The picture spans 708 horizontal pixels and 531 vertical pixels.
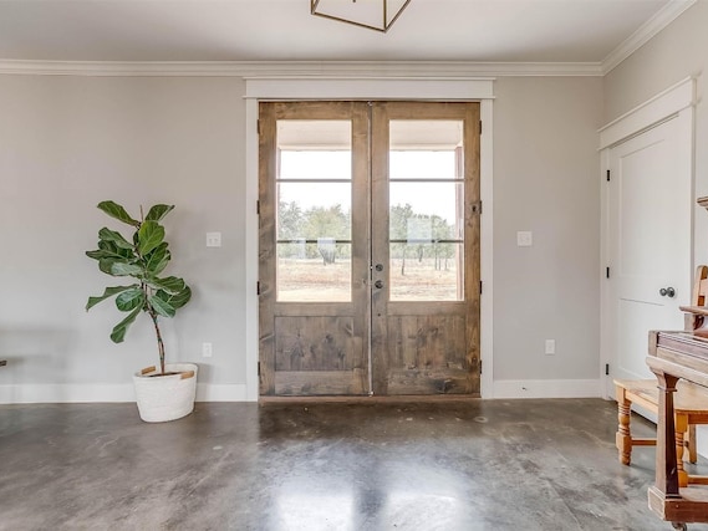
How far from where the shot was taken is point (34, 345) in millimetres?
3163

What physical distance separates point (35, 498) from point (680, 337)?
2.81 metres

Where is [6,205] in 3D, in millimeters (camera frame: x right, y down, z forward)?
(-2683, -463, 3148)

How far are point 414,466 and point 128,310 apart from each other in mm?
2083

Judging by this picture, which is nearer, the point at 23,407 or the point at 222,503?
the point at 222,503

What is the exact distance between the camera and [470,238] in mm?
3119

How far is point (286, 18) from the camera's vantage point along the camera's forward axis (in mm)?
2518

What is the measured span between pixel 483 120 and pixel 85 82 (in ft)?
10.3

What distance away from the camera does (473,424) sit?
2.65 meters

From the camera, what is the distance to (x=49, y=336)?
10.4ft

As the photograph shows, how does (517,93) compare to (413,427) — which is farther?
(517,93)

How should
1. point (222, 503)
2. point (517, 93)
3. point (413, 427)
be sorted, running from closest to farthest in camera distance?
point (222, 503) < point (413, 427) < point (517, 93)

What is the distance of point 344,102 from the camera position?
313 centimetres

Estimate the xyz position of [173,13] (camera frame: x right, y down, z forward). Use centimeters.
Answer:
(-112, -157, 249)

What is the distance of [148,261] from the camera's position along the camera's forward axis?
9.02ft

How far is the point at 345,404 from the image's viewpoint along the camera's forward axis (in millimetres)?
3049

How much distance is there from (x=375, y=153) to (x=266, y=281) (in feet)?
4.35

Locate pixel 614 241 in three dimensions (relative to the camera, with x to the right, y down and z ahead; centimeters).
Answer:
(198, -18, 294)

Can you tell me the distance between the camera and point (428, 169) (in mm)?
3129

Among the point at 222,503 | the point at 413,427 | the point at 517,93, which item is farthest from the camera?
the point at 517,93

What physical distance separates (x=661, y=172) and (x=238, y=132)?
9.77 feet

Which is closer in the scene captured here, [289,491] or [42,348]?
[289,491]

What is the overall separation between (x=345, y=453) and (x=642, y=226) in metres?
2.44
